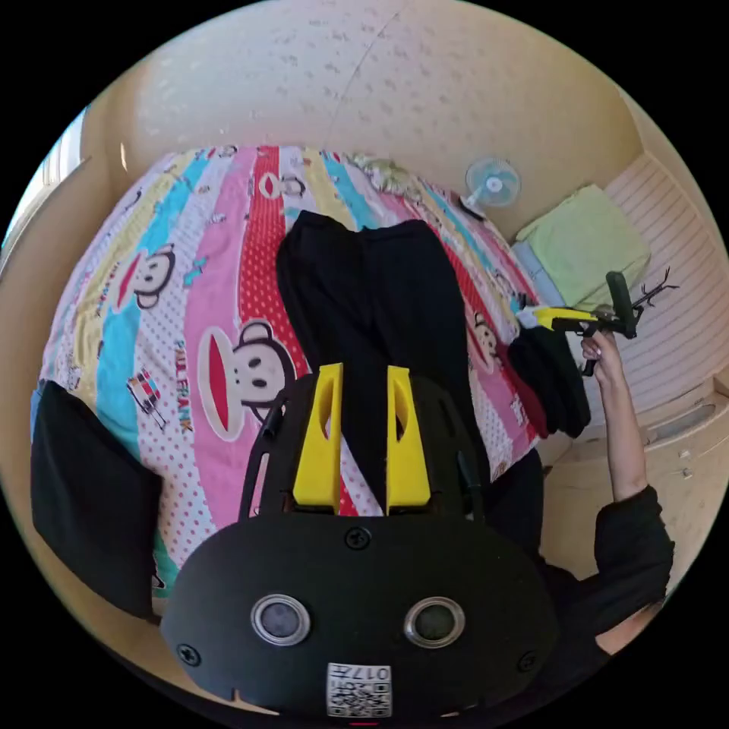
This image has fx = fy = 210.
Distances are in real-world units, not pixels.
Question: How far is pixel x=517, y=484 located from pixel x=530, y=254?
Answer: 234.5 cm

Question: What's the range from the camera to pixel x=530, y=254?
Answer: 168.7 cm

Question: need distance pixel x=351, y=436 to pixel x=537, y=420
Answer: 64.6 cm

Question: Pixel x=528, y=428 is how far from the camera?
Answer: 56.8 cm

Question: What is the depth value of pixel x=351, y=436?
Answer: 35.7 cm

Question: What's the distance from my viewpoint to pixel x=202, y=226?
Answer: 40.3 cm

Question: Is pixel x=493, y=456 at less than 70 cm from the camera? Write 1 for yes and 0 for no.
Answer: 1

